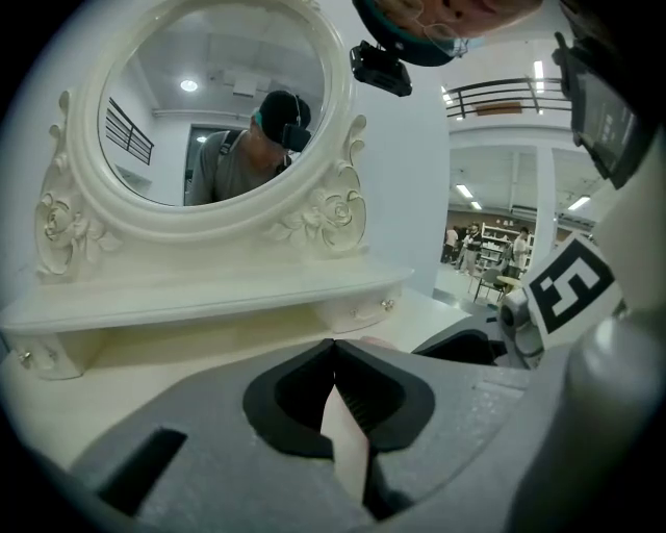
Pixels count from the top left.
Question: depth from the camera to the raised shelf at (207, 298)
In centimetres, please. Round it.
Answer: 15 centimetres

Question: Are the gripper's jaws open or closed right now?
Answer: The gripper looks closed or nearly so, with its black fingertips meeting at the tip.

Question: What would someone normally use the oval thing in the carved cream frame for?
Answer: It is a mirror, normally used for looking at your own reflection.

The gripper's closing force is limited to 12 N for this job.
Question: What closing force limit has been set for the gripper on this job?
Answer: The closing force limit is 12 N.

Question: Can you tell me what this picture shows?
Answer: A gripper with black fingertips is in front of a cream vanity with an ornate mirror, with a person in a cap close by and a bright room with more people in the background.

